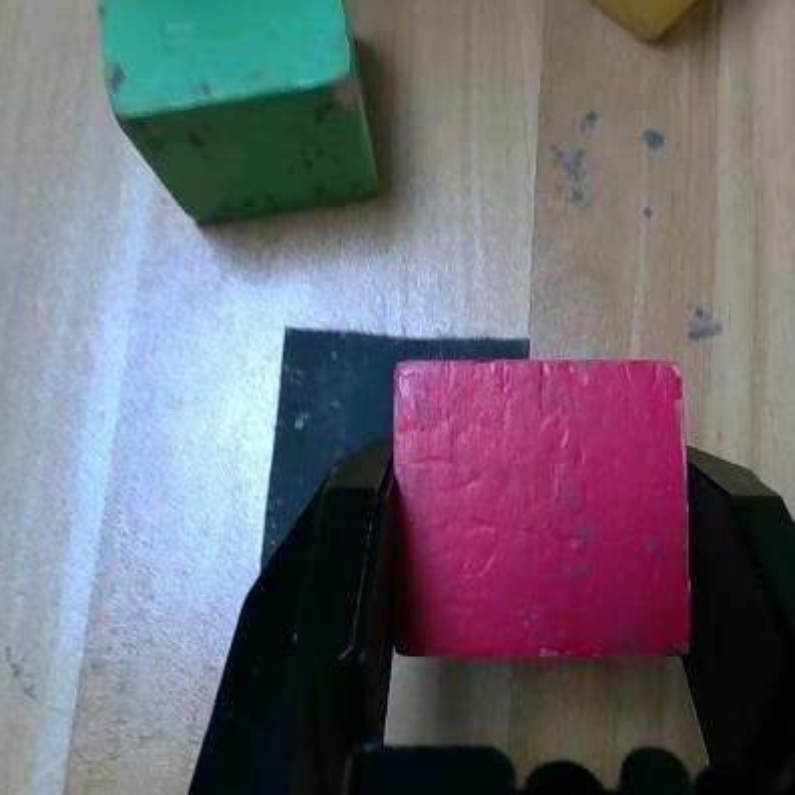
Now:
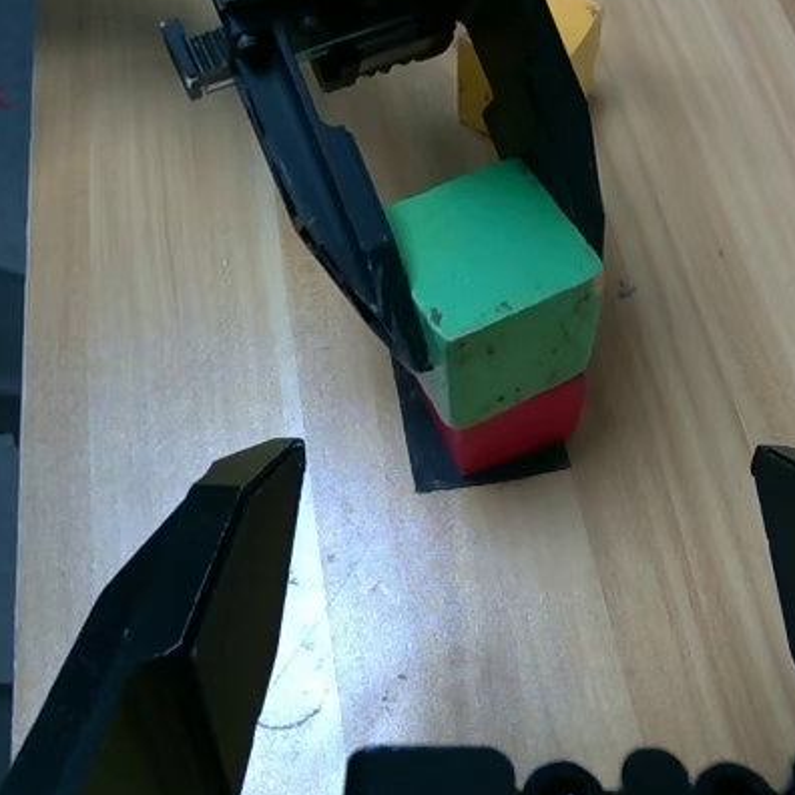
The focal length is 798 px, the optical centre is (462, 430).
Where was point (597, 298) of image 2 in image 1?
moved
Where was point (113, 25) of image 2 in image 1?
out of view
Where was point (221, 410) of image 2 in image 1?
out of view
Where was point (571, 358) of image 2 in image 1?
moved
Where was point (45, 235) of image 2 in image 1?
out of view
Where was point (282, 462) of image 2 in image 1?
on the gripper
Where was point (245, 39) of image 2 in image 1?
out of view
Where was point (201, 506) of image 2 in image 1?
on the gripper
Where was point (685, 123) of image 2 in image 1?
out of view
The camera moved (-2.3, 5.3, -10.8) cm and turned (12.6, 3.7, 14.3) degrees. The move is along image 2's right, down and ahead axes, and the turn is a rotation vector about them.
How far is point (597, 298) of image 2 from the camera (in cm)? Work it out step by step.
Same point in image 1: it moved, so can't triangulate
Depth by eye ≈ 17.7 cm
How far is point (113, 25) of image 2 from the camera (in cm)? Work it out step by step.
Same point in image 1: out of view, so can't triangulate
Depth by eye ≈ 33.4 cm
